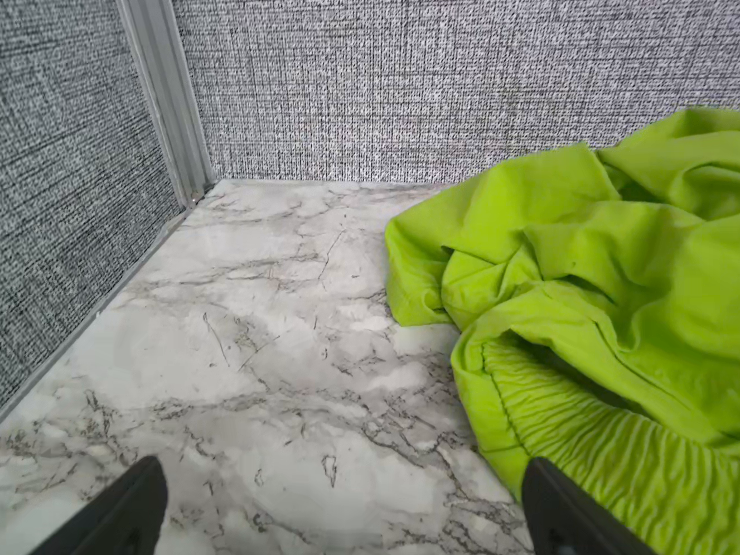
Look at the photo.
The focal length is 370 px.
In the comparison between the surface at x=367, y=53 and the surface at x=76, y=324, the closer to the camera is the surface at x=76, y=324.
Behind the surface at x=435, y=504, at a greater camera distance, sits the surface at x=531, y=12, by 8.5 in.
The surface at x=368, y=275 sits 12.6 in from the camera.
In camera coordinates, the surface at x=491, y=21 has a depth of 16.2 in.
Measured in 3D, the distance from the surface at x=88, y=278 to the surface at x=76, y=324 is 1.7 in.
The range from the camera to the surface at x=88, y=278 is 14.1 in.
